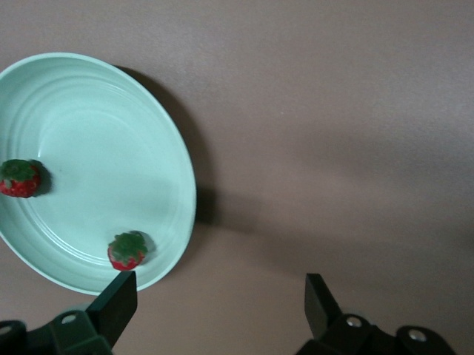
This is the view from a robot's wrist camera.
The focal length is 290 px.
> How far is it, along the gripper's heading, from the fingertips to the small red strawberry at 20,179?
0.075 m.
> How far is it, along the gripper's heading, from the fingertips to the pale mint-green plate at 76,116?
0.080 m.
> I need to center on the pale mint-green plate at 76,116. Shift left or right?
Left.
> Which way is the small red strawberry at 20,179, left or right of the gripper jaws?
Left.
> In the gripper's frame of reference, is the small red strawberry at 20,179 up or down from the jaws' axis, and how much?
Up 0.057 m.
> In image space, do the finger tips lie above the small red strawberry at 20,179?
No.
